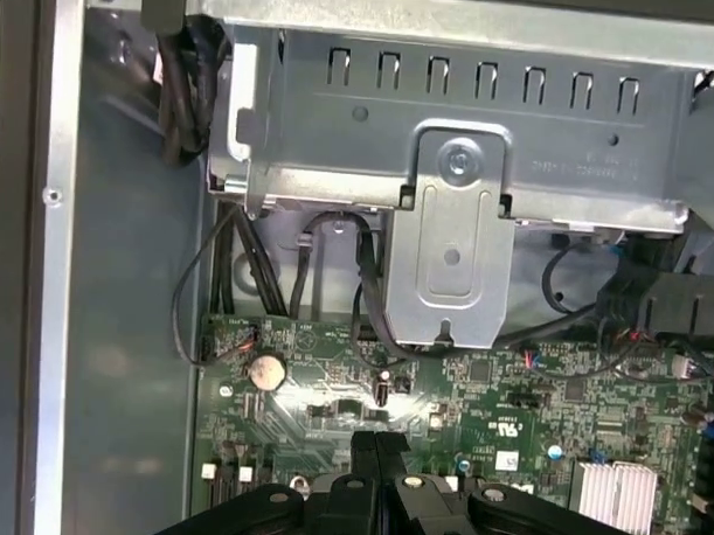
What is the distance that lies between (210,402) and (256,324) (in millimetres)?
55

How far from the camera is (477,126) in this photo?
0.182 m

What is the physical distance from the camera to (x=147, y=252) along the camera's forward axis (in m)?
0.188

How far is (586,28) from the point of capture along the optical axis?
111 millimetres

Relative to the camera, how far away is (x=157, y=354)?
0.679ft

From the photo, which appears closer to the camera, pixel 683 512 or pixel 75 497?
pixel 75 497

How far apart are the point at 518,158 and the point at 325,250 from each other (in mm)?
130

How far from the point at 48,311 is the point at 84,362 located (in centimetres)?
3.4

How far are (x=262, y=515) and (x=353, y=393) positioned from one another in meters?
0.175

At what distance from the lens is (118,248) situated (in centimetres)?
16.2

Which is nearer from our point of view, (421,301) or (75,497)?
(75,497)

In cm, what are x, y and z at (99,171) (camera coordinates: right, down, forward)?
(-8.2, -3.1, 14.5)

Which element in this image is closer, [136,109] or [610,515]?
[136,109]

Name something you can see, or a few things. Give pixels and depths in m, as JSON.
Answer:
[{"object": "coin cell battery", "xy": [265, 369], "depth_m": 0.261}]

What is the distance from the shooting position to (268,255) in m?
0.280

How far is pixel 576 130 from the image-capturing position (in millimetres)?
184

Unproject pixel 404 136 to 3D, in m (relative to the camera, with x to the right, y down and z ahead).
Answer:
(0.019, -0.051, 0.181)

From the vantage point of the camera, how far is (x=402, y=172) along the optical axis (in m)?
0.182
